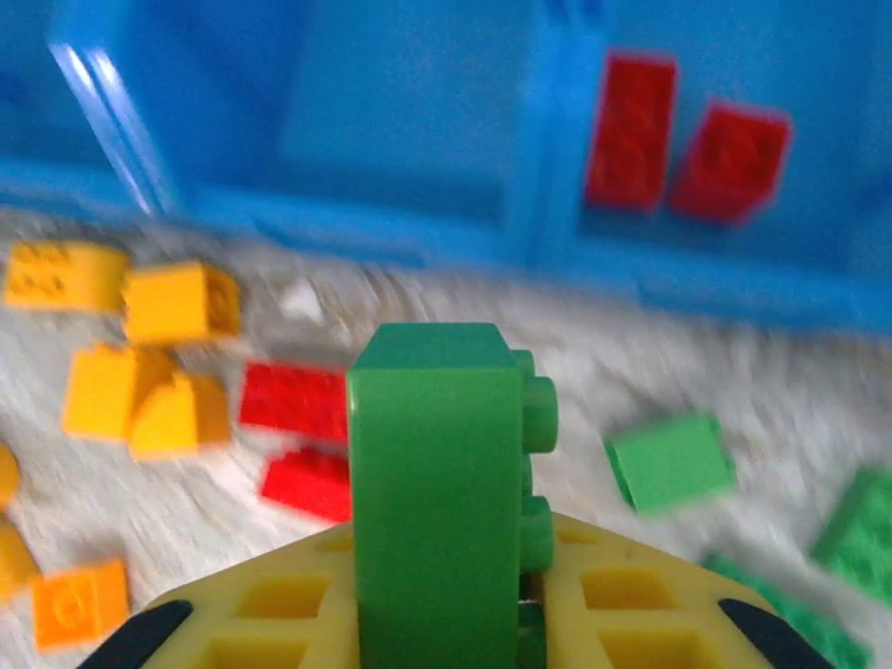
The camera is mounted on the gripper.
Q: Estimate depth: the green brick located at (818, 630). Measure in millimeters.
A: 210
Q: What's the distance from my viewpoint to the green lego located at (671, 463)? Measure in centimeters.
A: 21.2
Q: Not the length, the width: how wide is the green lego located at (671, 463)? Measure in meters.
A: 0.042
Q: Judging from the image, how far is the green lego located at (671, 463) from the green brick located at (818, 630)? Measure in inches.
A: 3.4
